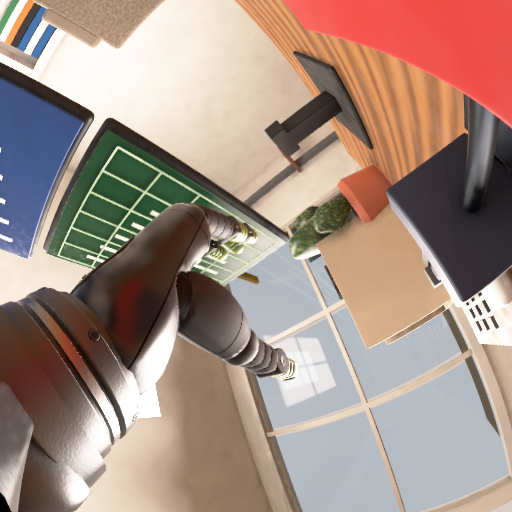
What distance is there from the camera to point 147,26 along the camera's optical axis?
1.543m

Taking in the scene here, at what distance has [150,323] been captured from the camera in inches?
2.90

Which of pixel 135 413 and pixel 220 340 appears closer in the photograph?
pixel 135 413

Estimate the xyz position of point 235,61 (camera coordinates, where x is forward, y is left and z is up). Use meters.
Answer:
(2.151, 0.224, 2.122)

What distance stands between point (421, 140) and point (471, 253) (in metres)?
0.298

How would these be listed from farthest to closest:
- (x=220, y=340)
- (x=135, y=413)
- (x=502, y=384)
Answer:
(x=502, y=384)
(x=220, y=340)
(x=135, y=413)

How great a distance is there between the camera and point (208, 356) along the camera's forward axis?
2.778 meters

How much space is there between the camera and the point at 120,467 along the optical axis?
1.238 m

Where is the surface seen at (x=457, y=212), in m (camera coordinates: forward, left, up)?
(0.166, -0.175, 0.038)

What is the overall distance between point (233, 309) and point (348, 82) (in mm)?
577

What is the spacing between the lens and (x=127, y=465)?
1292 mm

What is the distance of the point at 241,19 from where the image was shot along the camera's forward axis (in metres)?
1.750

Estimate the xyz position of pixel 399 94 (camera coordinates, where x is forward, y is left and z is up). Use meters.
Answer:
(0.293, -0.228, 0.256)

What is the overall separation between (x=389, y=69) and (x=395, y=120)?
0.473ft

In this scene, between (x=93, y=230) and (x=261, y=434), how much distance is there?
8.576ft

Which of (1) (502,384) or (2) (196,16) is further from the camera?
(2) (196,16)

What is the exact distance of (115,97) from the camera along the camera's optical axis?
2042mm

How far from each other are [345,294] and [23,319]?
2.719 feet

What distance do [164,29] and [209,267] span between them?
245.7 cm

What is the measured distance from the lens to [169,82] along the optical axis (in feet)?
7.021

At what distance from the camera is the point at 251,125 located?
290.0 cm

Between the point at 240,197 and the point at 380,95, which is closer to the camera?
the point at 380,95

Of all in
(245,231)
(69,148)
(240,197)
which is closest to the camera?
(245,231)
